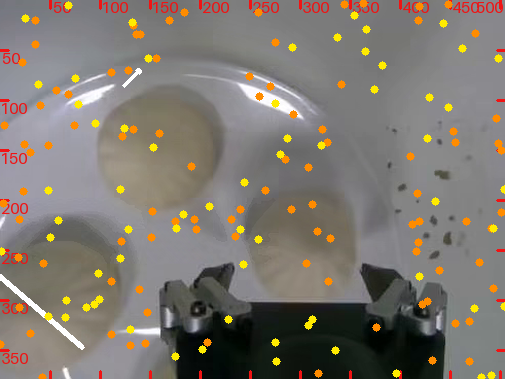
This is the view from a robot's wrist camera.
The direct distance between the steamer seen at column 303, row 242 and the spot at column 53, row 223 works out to 184 millimetres.
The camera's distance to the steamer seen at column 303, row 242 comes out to 268 millimetres.
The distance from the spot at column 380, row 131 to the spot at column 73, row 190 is 251 millimetres.
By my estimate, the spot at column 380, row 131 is 294 millimetres from the camera.
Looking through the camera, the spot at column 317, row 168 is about 271 millimetres away.
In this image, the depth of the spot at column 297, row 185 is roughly 272 millimetres.
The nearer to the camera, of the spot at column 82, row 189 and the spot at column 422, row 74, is the spot at column 82, row 189.
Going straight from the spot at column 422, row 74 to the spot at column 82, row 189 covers 303 millimetres.
